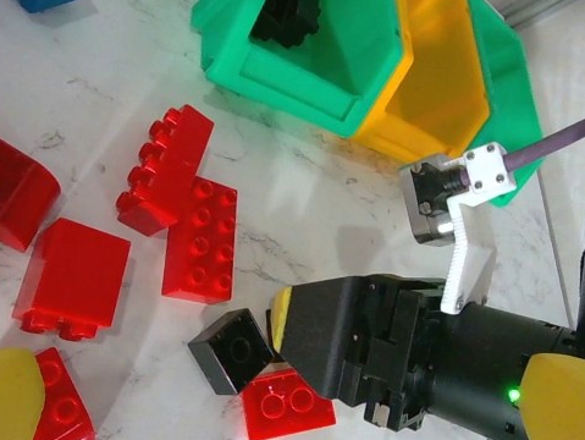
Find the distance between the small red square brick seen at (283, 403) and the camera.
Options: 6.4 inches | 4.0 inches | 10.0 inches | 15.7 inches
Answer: 10.0 inches
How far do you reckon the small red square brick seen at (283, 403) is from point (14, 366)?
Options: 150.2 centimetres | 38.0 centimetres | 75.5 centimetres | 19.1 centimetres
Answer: 19.1 centimetres
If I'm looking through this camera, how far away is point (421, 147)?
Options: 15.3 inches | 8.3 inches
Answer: 15.3 inches
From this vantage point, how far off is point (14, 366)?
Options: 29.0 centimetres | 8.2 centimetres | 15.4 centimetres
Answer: 8.2 centimetres
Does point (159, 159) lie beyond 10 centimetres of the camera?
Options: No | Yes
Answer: Yes
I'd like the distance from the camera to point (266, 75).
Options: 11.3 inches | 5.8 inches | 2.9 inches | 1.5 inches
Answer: 11.3 inches
